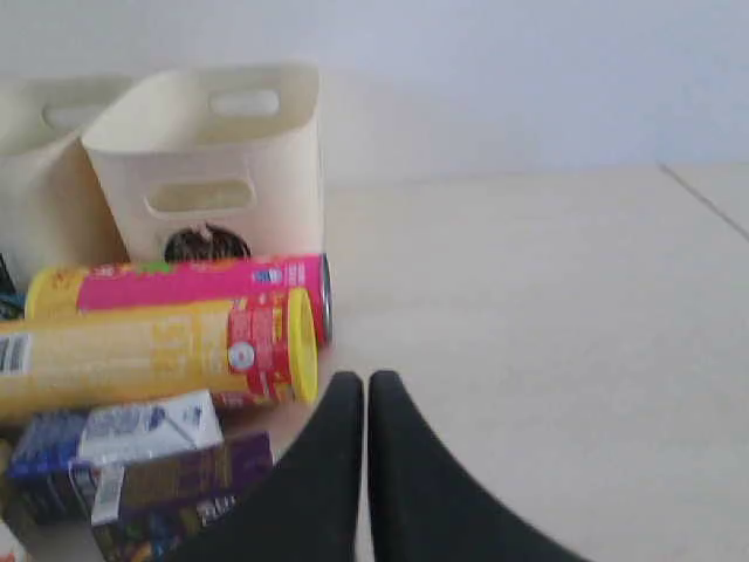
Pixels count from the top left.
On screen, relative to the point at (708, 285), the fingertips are lower.
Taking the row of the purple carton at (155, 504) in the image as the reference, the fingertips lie above it.
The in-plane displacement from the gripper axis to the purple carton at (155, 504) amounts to 10.4 cm to the left and 14.1 cm down.
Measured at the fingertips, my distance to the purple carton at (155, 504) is 21.5 cm.
